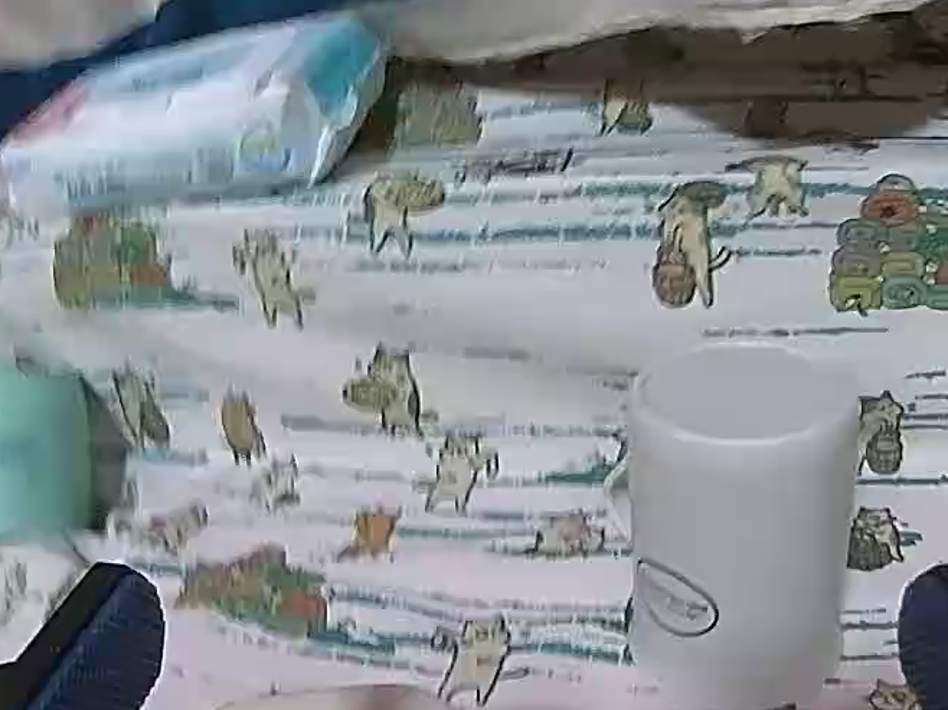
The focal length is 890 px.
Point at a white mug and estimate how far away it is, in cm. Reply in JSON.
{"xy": [738, 431], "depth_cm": 25.5}
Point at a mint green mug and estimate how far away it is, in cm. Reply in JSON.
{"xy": [18, 470], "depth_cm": 40.1}
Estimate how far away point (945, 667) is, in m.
0.093
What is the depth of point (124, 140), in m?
0.404
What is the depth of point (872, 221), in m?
0.368
